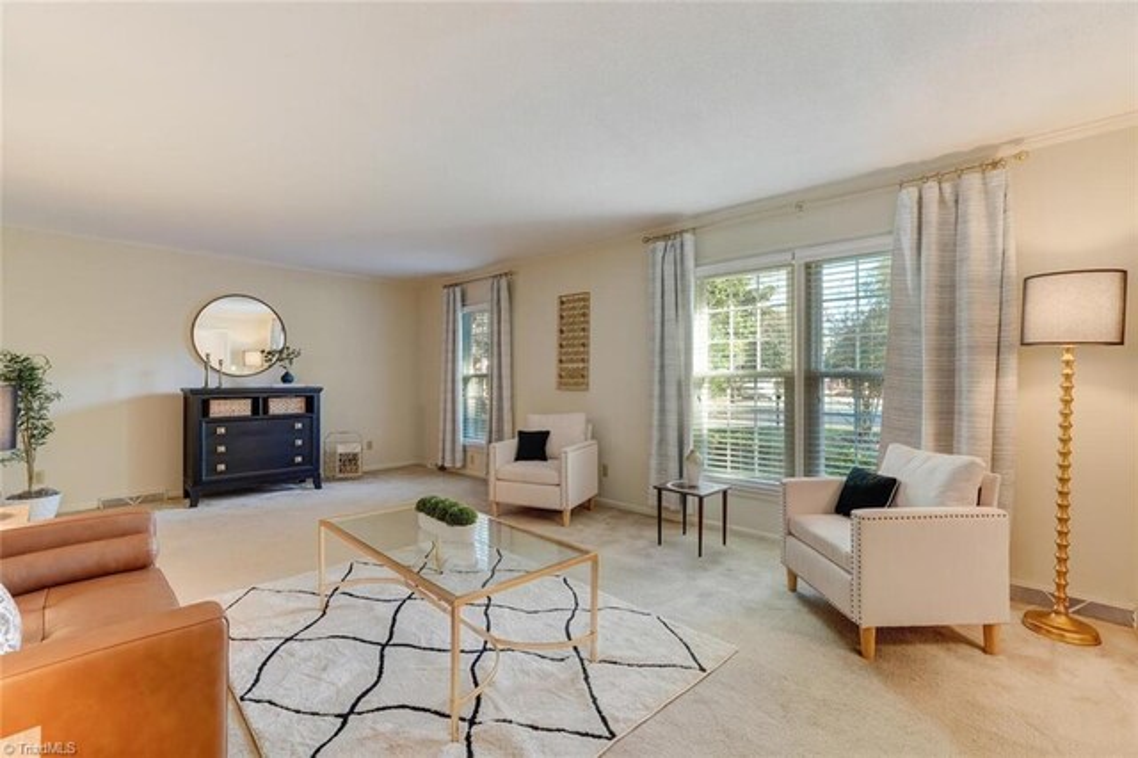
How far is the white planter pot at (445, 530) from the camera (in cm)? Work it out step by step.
Endpoints: (418, 526), (478, 534)
Physical size: about 26.0 cm
Size in the image = sqrt((478 - 418)^2 + (534 - 526)^2) = 61 px
Focal length: about 530 px
Distance = focal length * physical size / size in the image = 530 * 26.0 / 61 = 225.9 cm
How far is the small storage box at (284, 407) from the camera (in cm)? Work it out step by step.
Endpoints: (267, 406), (306, 404)
Physical size: about 37.0 cm
Size in the image = sqrt((306 - 267)^2 + (406 - 404)^2) = 39 px
Distance = focal length * physical size / size in the image = 530 * 37.0 / 39 = 502.8 cm
